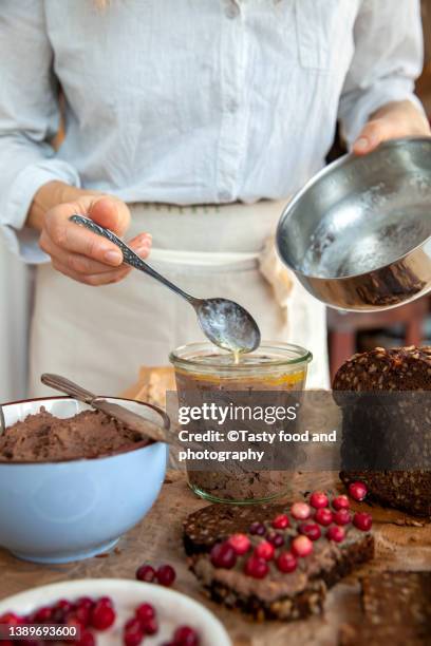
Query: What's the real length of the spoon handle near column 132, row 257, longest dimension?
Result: approx. 0.123 meters
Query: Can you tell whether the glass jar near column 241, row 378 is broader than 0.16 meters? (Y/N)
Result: N
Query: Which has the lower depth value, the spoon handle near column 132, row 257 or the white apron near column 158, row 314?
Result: the spoon handle
